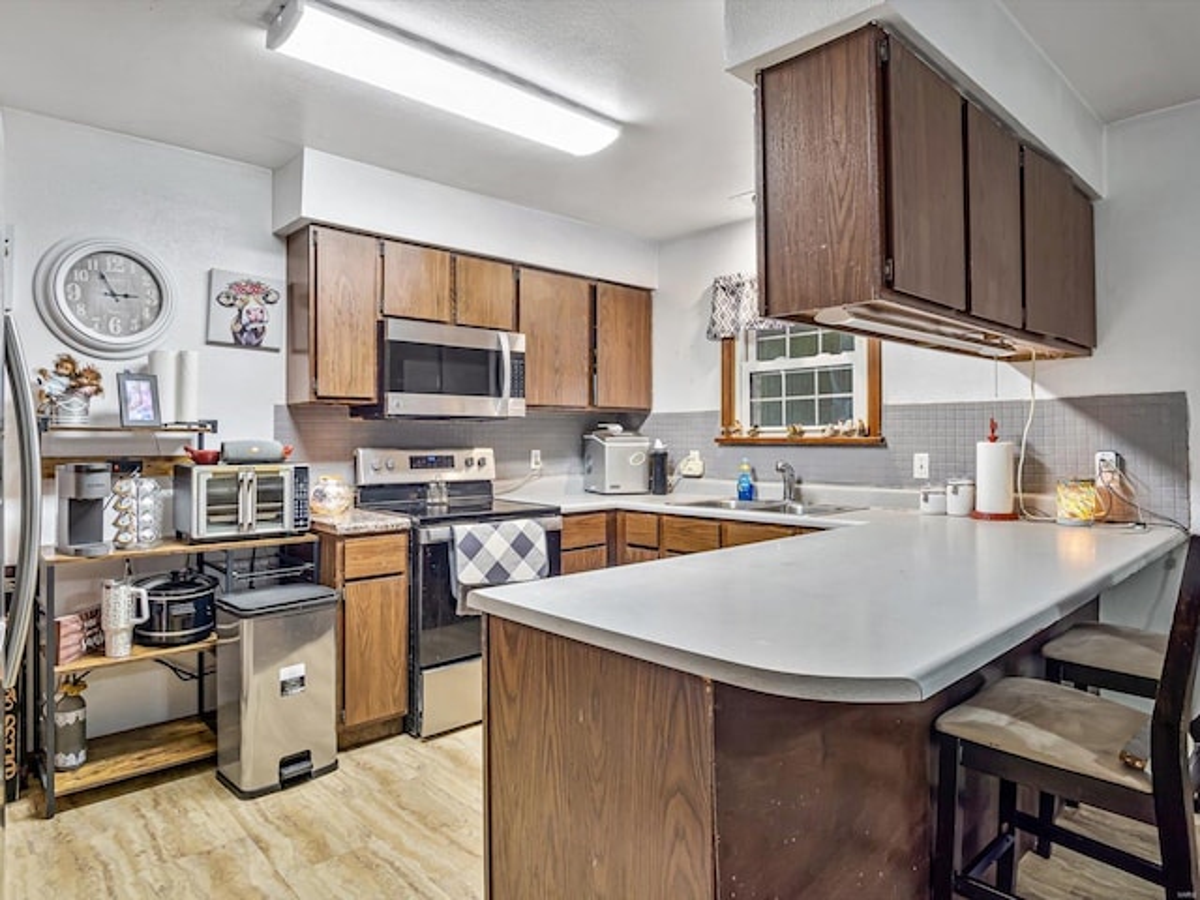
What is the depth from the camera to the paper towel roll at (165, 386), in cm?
285.2
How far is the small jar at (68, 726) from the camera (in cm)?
252.9
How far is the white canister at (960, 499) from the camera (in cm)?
295.9
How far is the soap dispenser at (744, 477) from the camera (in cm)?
394.3
